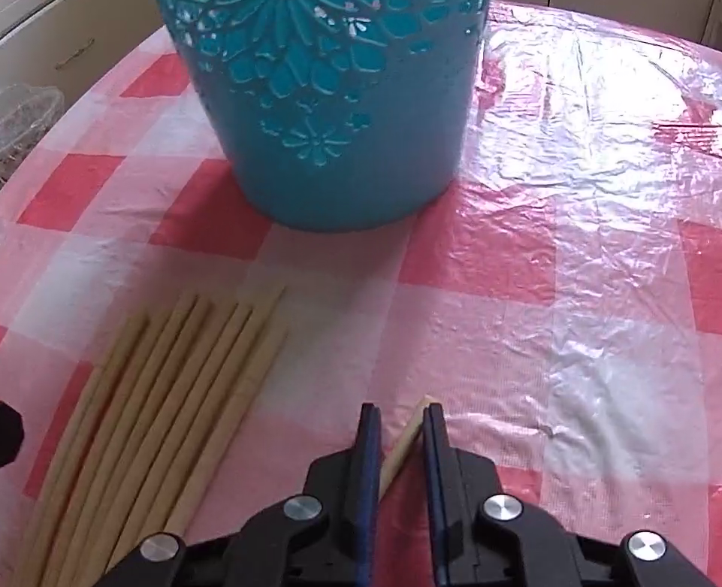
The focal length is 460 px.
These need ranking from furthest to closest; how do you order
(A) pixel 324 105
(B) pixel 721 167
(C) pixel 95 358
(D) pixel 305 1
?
(B) pixel 721 167
(C) pixel 95 358
(A) pixel 324 105
(D) pixel 305 1

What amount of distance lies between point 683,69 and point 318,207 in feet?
0.883

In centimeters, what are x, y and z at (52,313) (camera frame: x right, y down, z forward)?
(-13.4, 0.7, 16.7)

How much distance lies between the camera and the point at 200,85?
133mm

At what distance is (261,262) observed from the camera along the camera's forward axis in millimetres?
169

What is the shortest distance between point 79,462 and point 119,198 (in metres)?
0.130

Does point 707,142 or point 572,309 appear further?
point 707,142

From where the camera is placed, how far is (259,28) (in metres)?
0.103

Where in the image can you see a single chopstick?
(408, 436)

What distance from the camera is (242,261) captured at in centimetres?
17.1

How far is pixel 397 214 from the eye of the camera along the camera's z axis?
17.1 cm

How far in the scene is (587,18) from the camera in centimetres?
27.5

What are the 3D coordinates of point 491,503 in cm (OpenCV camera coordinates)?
(2.3, 3.9, 7.6)

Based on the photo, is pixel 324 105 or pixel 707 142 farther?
pixel 707 142

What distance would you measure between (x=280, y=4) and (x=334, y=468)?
11.0 centimetres

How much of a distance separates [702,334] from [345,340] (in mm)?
126

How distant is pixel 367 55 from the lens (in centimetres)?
11.2

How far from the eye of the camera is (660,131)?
0.635 ft
